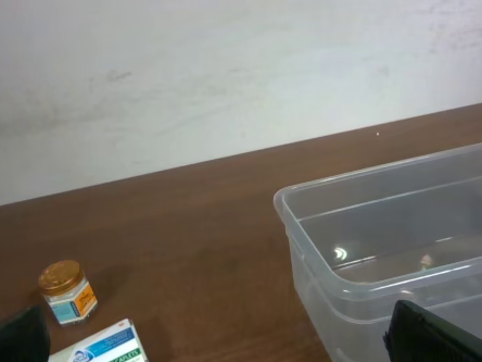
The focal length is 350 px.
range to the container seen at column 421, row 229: 345 mm.
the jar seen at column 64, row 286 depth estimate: 313 mm.
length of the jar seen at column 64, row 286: 59 mm.
